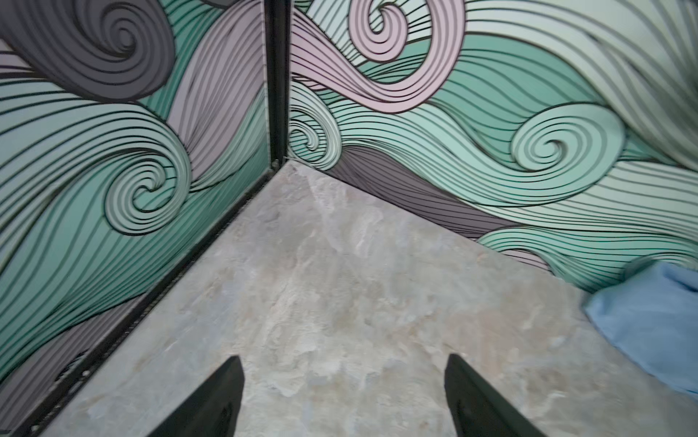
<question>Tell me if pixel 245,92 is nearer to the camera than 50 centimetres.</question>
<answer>Yes</answer>
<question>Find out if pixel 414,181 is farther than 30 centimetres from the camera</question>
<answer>Yes</answer>
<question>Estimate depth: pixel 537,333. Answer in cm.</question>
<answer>38.8 centimetres</answer>
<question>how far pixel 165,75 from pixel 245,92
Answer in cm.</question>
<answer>13.7 centimetres</answer>
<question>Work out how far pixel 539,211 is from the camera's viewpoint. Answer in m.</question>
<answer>0.427 metres</answer>
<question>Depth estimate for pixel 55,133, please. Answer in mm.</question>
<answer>201 millimetres</answer>
